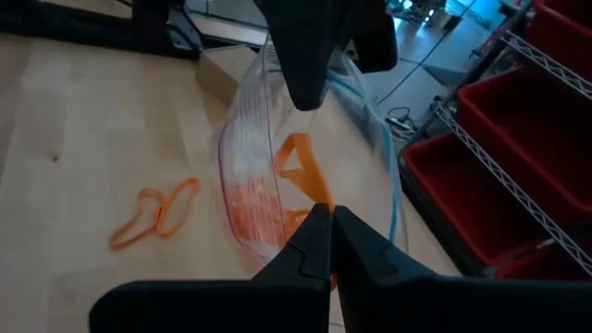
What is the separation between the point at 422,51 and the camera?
3.889 metres

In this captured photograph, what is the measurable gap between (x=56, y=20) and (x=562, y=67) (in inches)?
48.89

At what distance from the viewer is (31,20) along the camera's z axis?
42.3 cm

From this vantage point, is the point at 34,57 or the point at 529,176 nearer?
the point at 34,57

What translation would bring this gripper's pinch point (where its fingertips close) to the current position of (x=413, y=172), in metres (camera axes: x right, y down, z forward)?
(0.495, 0.003, 1.214)

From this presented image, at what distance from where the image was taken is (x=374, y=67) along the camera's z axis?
0.754 feet

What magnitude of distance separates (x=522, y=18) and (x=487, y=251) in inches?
32.84

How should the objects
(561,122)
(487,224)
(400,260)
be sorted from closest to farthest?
(400,260) → (561,122) → (487,224)

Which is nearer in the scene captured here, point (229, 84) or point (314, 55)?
point (314, 55)

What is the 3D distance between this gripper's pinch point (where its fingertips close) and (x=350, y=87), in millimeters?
70

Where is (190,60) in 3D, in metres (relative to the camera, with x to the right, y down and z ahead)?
(-0.197, -0.193, 0.540)

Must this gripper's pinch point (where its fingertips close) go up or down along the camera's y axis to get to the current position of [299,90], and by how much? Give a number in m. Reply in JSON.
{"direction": "up", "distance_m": 0.053}

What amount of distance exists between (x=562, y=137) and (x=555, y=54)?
0.902 ft

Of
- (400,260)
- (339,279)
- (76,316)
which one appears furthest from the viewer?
(76,316)

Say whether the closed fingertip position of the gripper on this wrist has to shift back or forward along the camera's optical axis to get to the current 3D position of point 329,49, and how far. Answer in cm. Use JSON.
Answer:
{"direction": "forward", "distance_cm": 2.7}

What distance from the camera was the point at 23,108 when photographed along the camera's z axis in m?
0.341

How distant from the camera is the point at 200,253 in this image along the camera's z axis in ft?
1.005

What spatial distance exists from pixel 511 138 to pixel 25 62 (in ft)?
4.318

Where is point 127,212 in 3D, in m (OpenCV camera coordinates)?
(-0.176, 0.046, 0.305)

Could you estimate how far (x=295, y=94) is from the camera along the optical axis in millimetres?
136

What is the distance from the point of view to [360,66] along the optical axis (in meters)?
0.228

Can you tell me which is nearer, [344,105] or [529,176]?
[344,105]

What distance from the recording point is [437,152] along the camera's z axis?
4.406 ft

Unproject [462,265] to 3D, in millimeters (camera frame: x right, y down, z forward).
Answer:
(243, 144, 442)

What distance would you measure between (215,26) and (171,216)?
1.603ft

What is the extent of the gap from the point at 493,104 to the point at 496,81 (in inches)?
3.59

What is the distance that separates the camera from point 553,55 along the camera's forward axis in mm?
919
